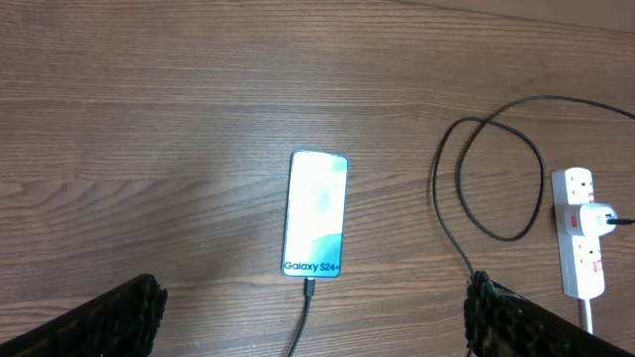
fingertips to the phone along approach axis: 11.0 in
